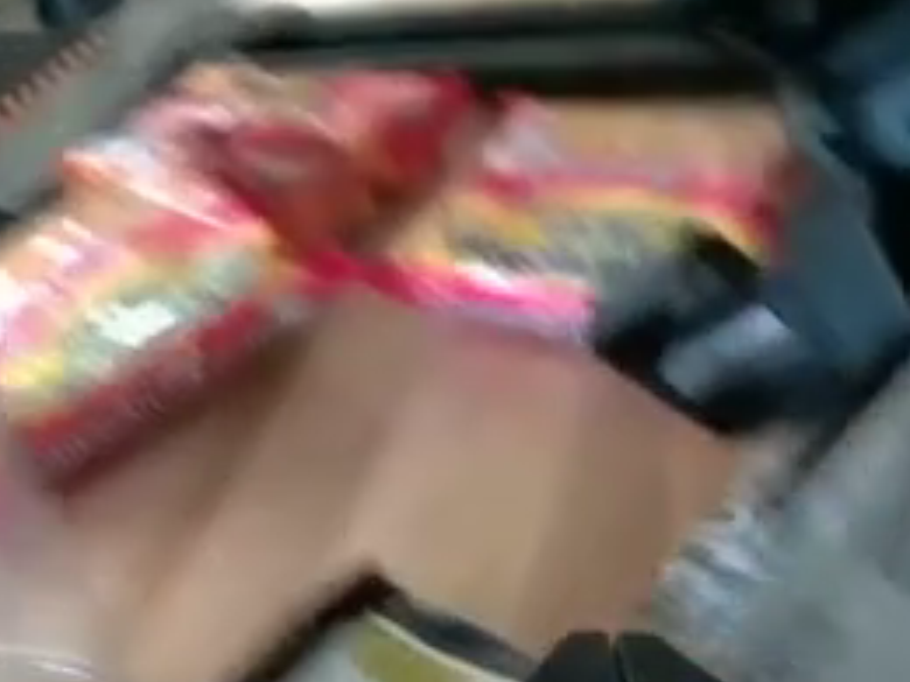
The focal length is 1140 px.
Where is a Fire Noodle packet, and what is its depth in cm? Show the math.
Location: (180, 292)
Edges: (2, 407), (264, 232)
Apparent size = √((264 − 2)² + (407 − 232)²) = 315 px
Actual size ≈ 9.6 cm
Depth = focal length × actual size ÷ apparent size = 1140 × 9.6 ÷ 315 = 34.7 cm
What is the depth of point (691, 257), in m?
0.235
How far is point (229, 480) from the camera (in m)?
0.348
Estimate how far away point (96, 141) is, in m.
0.461
